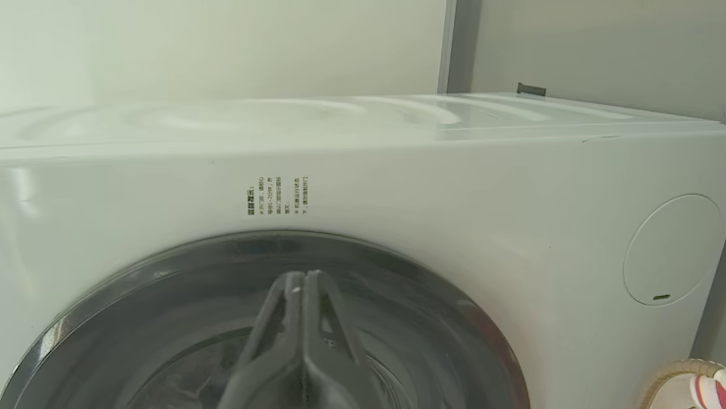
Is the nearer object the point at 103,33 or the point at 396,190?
the point at 396,190

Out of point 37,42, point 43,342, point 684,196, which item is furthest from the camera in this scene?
point 37,42

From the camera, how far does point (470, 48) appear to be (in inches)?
41.54

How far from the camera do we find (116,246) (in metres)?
0.368

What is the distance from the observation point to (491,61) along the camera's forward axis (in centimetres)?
101.1

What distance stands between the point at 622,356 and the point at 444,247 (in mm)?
239

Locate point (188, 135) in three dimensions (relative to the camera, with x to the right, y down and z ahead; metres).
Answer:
(-0.154, -0.061, 0.433)

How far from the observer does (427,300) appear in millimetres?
416

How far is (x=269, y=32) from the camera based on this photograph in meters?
0.939

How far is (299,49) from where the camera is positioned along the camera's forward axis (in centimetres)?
95.8

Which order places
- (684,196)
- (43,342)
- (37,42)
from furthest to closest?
(37,42)
(684,196)
(43,342)

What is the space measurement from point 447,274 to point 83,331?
308 millimetres

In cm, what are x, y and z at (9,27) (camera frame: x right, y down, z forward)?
(-61.0, -30.8, 83.5)

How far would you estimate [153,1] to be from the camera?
0.882 metres

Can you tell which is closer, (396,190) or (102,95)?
(396,190)

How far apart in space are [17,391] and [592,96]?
0.769 m

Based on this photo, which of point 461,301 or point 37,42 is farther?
point 37,42

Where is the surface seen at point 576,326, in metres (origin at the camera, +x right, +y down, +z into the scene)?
(0.209, 0.120, 0.477)

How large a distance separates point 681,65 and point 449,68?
50.7 cm

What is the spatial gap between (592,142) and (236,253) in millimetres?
313

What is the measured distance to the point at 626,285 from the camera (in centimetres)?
47.8

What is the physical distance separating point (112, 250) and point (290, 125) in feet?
0.685

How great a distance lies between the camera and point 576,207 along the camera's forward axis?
17.62 inches
